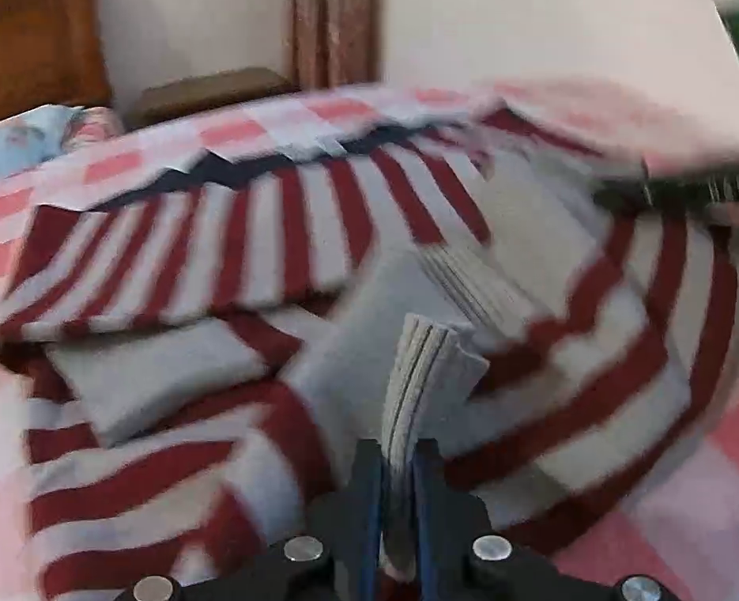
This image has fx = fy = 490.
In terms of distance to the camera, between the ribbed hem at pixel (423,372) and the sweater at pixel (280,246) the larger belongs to the sweater.
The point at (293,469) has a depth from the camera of five inches.
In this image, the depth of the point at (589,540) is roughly five inches.
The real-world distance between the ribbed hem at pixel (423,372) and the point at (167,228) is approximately seven inches.
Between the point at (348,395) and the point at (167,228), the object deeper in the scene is the point at (167,228).
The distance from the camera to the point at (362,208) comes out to nine inches.
